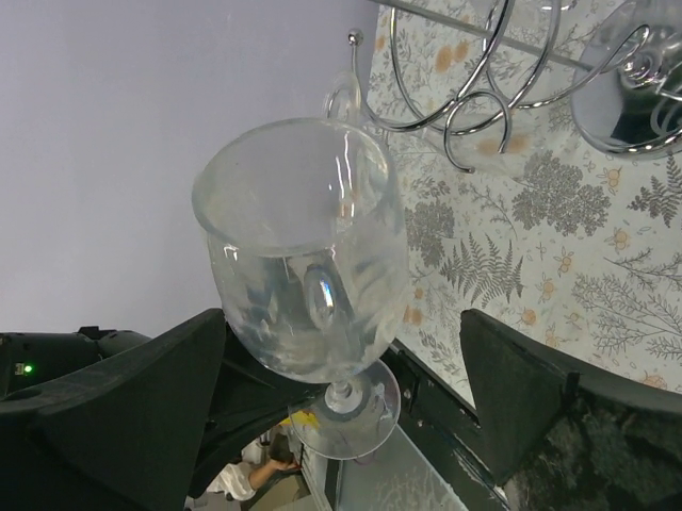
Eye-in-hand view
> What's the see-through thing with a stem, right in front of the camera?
It's a stemmed drinking glass.
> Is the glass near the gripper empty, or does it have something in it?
It's partly filled with a clear liquid.
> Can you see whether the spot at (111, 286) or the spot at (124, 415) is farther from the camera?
spot at (111, 286)
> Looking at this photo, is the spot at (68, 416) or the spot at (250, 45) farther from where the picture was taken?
spot at (250, 45)
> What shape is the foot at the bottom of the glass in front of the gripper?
It's a flat, round disc.
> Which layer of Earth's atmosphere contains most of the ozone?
The stratosphere
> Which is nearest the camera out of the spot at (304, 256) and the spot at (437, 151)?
spot at (304, 256)
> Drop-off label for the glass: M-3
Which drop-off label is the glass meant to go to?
The glass goes to M-3.
